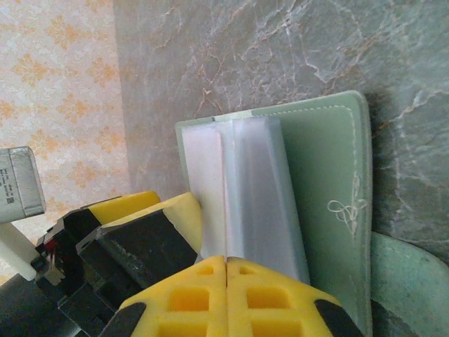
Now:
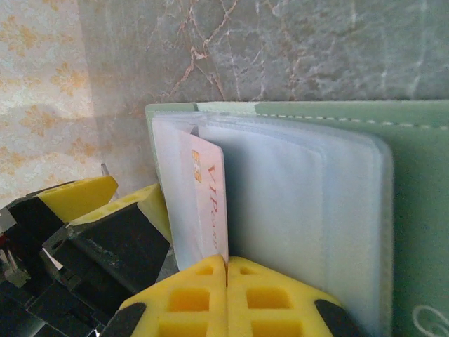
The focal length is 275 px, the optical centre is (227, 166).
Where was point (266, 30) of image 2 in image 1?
[239, 68]
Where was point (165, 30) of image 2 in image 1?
[186, 82]
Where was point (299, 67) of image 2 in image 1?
[255, 82]
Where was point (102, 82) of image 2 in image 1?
[137, 135]
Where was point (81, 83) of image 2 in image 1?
[118, 142]
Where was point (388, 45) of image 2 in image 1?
[283, 62]
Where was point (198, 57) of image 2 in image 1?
[206, 93]
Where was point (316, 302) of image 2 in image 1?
on the gripper
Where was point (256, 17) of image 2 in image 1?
[234, 62]
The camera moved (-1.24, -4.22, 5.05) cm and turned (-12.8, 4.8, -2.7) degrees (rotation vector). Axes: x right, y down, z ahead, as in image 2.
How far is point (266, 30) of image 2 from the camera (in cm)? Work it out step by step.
Same point in image 1: (239, 68)
Lens distortion: small
Corrected for the turn = (239, 68) rotated by (12.8, -4.8, 2.7) degrees = (223, -8)
Parallax in x = 223 − 266 = -43 px
Pixels from centre = 223 − 227 = -4 px
Depth = (focal length × move right − pixels from centre × move ahead) / parallax = (275 × (-1.24) − (-4) × 5.05) / (-43) = (-341 − (-20.2)) / (-43) = -320.8 / (-43) = 7.5 cm
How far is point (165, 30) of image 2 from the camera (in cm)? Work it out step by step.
Same point in image 1: (186, 82)
Lens distortion: small
Corrected for the turn = (186, 82) rotated by (12.8, -4.8, 2.7) degrees = (163, 4)
Parallax in y = 4 − 30 = -26 px
Pixels from centre = 4 − 166 = -162 px
Depth = (focal length × move down − pixels from centre × move ahead) / parallax = (275 × (-4.22) − (-162) × 5.05) / (-26) = (-1160.5 − (-818.1)) / (-26) = -342.4 / (-26) = 13.2 cm
